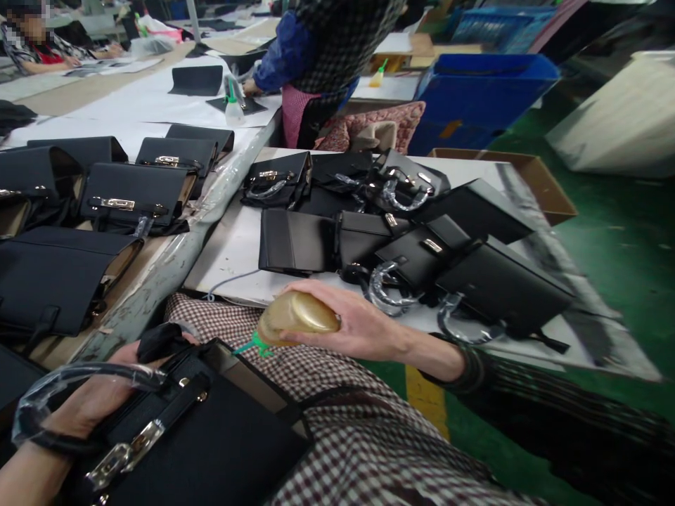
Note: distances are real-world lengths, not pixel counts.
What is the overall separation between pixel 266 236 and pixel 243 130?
0.57 metres

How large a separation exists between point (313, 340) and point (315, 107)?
97.4 centimetres

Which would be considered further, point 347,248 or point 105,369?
point 347,248

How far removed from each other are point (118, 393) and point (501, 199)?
874mm

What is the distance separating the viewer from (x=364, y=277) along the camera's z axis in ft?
1.73

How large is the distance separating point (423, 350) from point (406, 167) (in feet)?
1.87

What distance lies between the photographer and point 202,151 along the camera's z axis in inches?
18.00

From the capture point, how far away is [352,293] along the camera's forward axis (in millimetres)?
244

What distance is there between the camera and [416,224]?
2.140 feet

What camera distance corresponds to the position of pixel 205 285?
1.423 feet

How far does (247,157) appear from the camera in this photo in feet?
2.01

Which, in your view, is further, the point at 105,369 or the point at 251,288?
the point at 251,288

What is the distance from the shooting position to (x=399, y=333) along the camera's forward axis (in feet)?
0.80

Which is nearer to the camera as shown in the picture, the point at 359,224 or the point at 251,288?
the point at 251,288

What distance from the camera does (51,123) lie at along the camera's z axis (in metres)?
0.50

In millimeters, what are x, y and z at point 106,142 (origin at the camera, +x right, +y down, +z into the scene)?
(-507, -344, 342)

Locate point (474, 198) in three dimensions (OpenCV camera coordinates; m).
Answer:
(0.300, -0.174, 0.692)

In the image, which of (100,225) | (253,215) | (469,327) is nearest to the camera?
(100,225)

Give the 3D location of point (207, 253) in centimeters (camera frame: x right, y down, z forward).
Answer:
(-32.0, 0.3, 48.9)

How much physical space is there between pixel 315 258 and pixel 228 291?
22.2 centimetres

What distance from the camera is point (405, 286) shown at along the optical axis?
1.847 ft

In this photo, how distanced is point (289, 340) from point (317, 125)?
3.361 ft

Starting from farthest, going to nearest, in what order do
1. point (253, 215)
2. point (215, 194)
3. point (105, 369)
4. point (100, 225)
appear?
point (253, 215) > point (215, 194) > point (100, 225) > point (105, 369)
